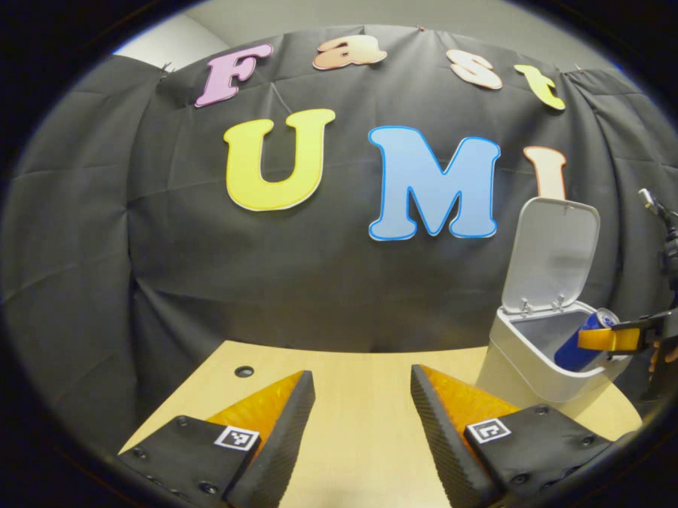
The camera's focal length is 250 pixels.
Which is closer to the camera if you compare point <179, 280> and the table at <355, 379>?

the table at <355, 379>

Which is closer to the camera if you compare point <230, 307> and point <512, 227>?

point <512, 227>

Which is closer to the camera if you compare point <265, 325> and point <321, 161>?

point <321, 161>

How far away does point <329, 234> sit from the point where this was shot?

61.6 centimetres

What distance separates point <407, 224> from the camera?

58.8 centimetres

How far is point <321, 161> located from point <179, 280>?

60.0 centimetres

Work out how far point <265, 325> is from point <329, 234>.

36.6 centimetres

